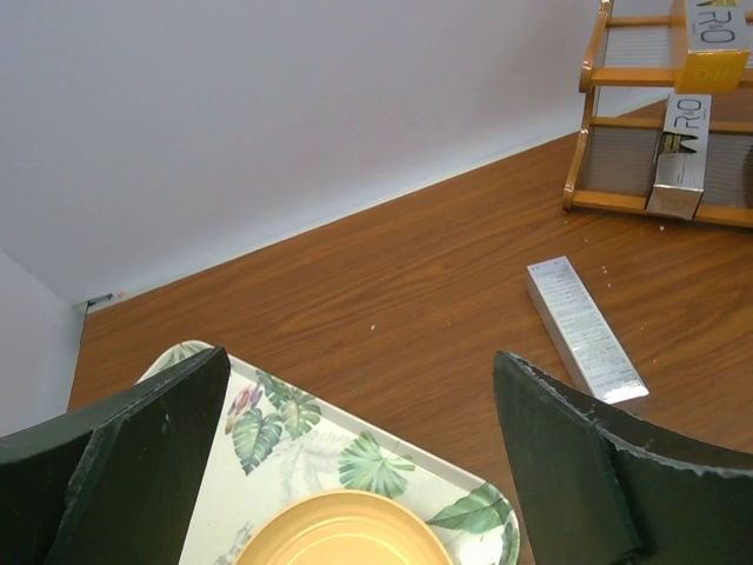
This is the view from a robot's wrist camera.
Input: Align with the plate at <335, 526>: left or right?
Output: left
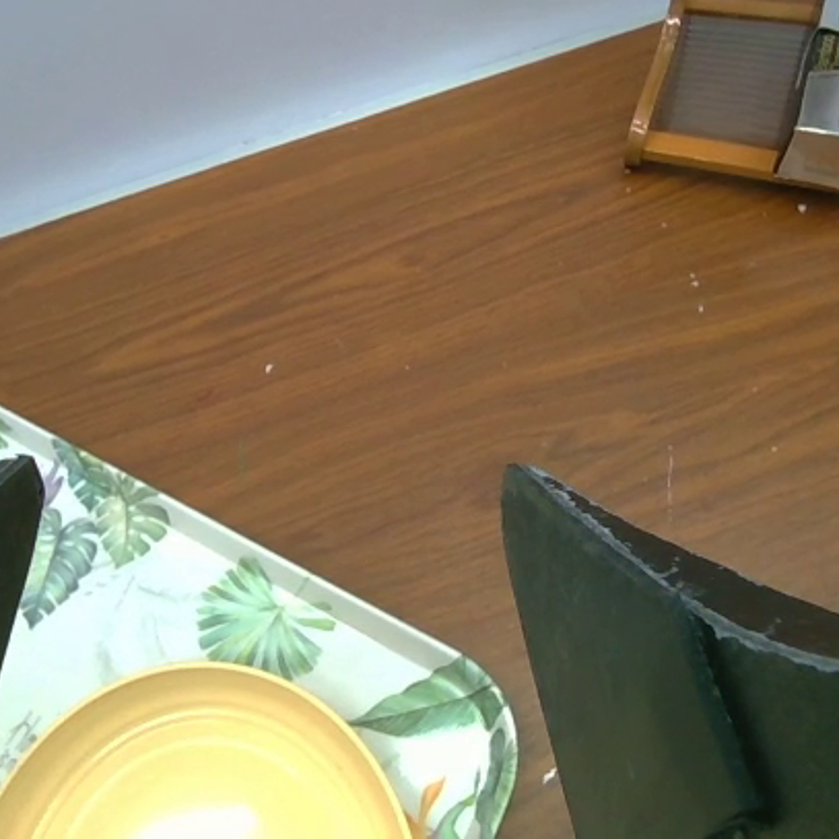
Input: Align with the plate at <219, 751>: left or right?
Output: left
